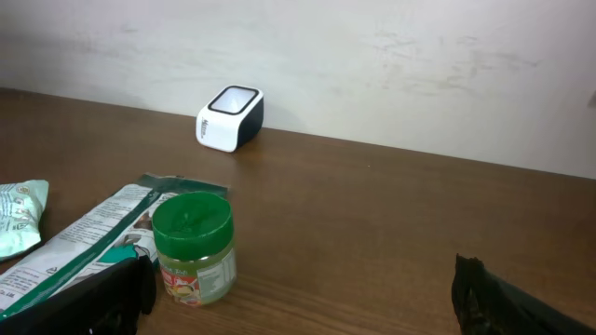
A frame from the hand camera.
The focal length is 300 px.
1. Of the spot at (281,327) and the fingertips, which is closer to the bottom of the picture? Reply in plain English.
The spot at (281,327) is nearer the bottom of the picture than the fingertips.
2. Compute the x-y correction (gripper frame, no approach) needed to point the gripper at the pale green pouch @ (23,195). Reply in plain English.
Aligning the claw with the pale green pouch @ (23,195) in the gripper frame takes 11.4 in left and 3.5 in down.
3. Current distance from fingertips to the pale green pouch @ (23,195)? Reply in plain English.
The pale green pouch is located 14.3 in from the end effector's fingertips.
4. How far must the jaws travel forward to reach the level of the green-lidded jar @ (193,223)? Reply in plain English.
The fingertips would draw level with the green-lidded jar after a forward move of 5.2 in.
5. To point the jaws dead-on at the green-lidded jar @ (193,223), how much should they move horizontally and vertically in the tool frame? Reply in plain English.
In the gripper's frame, pointing the fingers straight at the green-lidded jar @ (193,223) calls for a shift of 3.3 in left and 2.9 in down.
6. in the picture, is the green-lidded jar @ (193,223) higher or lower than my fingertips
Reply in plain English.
In the picture, the green-lidded jar @ (193,223) appears higher than the fingertips.
